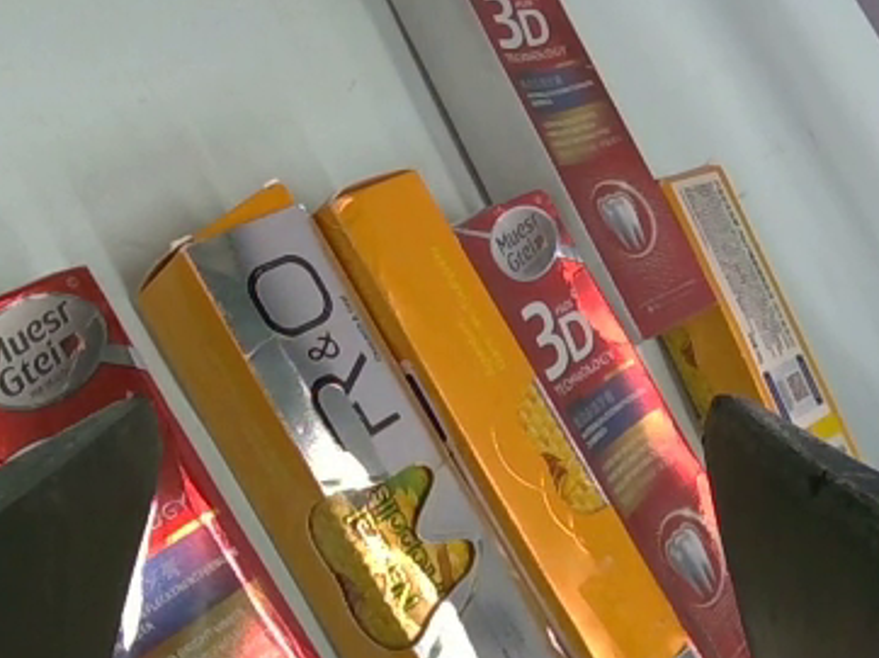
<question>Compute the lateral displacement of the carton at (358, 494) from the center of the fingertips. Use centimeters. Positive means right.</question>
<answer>-2.1</answer>
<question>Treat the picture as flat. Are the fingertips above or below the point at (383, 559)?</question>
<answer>above</answer>
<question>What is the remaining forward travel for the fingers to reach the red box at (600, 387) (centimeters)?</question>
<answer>12.0</answer>
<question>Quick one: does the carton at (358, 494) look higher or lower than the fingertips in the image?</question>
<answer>lower</answer>
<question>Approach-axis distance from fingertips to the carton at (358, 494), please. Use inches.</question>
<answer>2.1</answer>
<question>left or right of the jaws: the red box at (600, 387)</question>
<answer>right</answer>
